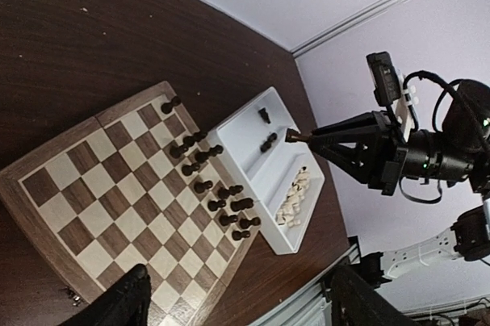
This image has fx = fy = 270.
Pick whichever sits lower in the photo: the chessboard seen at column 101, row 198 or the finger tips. The finger tips are lower in the photo.
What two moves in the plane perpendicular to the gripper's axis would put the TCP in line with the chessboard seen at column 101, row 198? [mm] Go 154 millimetres left and 81 millimetres down.
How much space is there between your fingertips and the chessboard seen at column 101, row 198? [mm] It measures 231 millimetres.
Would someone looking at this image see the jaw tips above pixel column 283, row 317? Yes.
